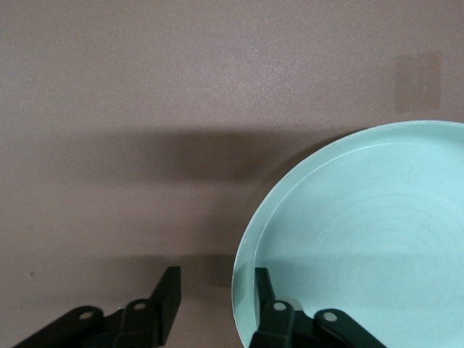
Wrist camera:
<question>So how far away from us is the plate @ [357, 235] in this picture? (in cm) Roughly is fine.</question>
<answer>17 centimeters</answer>
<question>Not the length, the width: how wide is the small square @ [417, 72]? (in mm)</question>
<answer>24 millimeters</answer>
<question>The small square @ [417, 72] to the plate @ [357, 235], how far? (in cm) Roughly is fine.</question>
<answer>10 centimeters</answer>
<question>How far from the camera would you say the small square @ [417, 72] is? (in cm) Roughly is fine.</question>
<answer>15 centimeters</answer>
